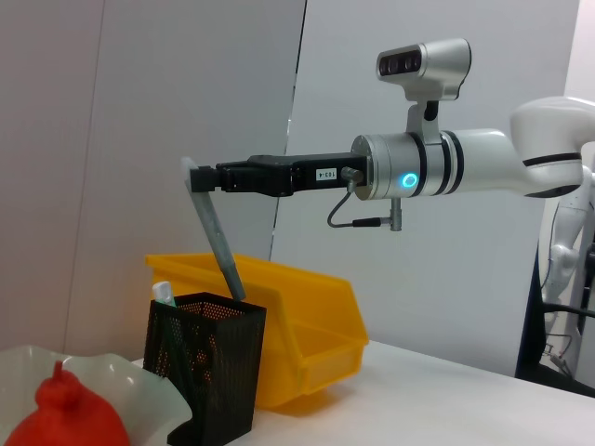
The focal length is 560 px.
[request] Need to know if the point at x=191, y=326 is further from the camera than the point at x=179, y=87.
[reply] No.
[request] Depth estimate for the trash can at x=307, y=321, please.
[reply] Around 652 mm.
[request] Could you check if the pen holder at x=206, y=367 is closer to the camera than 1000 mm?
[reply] Yes.
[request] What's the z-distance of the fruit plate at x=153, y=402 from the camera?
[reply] 419 mm.
